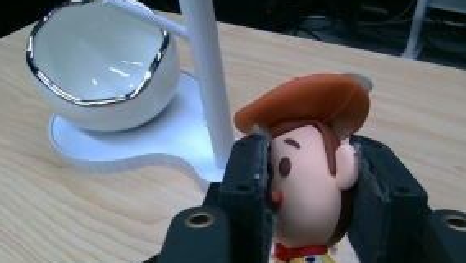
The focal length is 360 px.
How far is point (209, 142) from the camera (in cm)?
34.3
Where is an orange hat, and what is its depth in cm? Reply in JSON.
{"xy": [320, 97], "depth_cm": 9.8}
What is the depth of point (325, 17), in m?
1.993
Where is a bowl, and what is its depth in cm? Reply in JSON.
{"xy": [100, 56], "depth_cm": 37.7}
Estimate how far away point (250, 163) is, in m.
0.087
